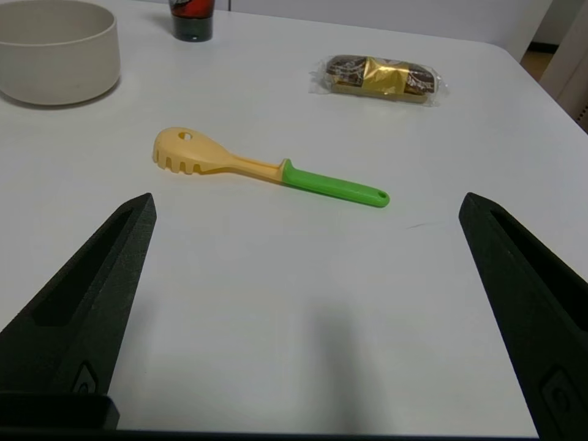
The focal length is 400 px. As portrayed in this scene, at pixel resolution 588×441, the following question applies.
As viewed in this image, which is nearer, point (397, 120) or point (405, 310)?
point (405, 310)

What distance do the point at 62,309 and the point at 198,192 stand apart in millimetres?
190

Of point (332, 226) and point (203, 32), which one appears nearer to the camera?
point (332, 226)

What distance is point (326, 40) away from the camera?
0.533 metres

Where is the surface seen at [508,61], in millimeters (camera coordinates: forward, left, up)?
(551, -287, 213)

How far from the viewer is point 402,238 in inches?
10.27

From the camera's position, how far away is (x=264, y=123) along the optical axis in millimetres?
352

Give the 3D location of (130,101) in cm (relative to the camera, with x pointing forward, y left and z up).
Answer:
(35.0, 14.7, 10.7)

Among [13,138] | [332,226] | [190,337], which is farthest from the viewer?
[13,138]

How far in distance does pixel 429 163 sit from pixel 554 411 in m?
0.274

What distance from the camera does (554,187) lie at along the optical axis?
0.335 m

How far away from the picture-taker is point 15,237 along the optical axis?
0.710 feet

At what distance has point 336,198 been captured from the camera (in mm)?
283

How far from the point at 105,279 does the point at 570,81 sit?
1.486 meters

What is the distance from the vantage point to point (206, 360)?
17.9 cm

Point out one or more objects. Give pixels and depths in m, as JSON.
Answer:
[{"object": "bowl", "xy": [43, 50], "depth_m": 0.286}]

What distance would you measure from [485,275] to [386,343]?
0.097 metres

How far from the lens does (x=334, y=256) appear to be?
0.241 meters
